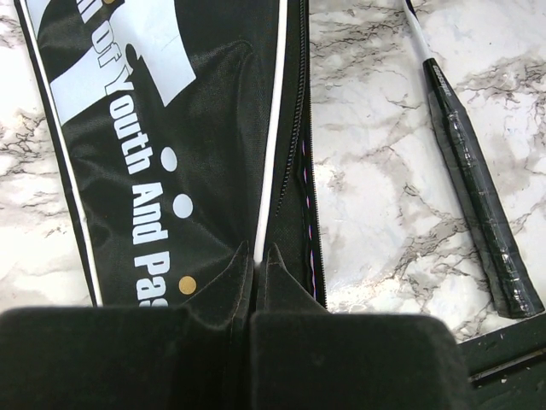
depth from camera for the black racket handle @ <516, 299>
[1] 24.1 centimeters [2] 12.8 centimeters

[1] 24.1 centimeters

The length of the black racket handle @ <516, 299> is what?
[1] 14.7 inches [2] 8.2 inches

[2] 8.2 inches

